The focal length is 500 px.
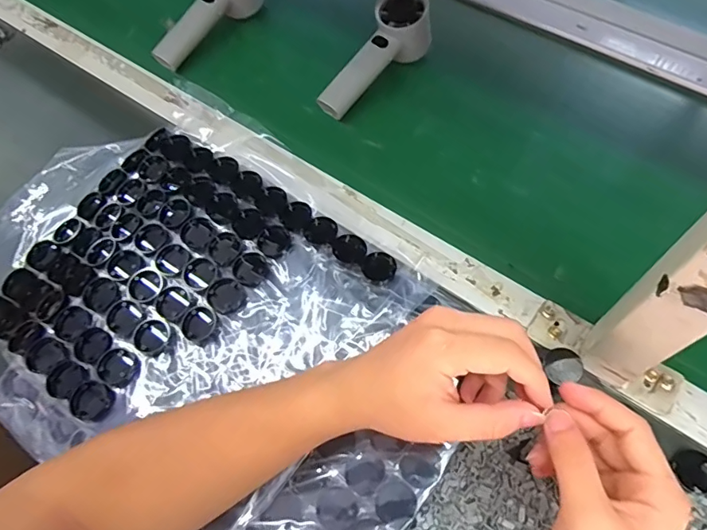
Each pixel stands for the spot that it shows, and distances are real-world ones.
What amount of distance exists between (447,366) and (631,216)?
0.27m

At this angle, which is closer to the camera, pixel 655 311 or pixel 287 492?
pixel 655 311

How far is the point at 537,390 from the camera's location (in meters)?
0.30

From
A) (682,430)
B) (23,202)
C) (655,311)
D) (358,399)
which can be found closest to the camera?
(655,311)

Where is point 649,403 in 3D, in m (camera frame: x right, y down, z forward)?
(0.232, 0.109, 0.376)

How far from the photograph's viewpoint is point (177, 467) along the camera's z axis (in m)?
0.33

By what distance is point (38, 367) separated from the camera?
0.43m

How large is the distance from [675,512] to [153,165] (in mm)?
506

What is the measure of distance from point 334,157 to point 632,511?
15.72 inches

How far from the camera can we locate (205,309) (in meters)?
0.43

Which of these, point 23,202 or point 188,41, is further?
point 188,41

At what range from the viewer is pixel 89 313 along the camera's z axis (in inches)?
17.42

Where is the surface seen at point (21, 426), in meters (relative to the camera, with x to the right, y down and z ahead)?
(-0.270, 0.131, 0.419)

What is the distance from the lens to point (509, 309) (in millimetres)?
424

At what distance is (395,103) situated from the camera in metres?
0.53

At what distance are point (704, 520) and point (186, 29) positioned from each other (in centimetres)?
67.6

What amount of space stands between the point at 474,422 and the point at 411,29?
41.4 cm

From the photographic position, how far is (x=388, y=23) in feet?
1.74

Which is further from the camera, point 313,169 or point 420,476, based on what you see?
point 313,169

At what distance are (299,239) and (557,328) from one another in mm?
238

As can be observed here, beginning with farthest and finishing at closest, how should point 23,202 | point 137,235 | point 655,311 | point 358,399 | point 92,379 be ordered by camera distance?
point 23,202 > point 137,235 > point 92,379 > point 358,399 > point 655,311

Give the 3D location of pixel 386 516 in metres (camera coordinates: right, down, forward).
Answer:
(0.024, 0.182, 0.358)

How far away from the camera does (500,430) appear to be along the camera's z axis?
30.0 centimetres
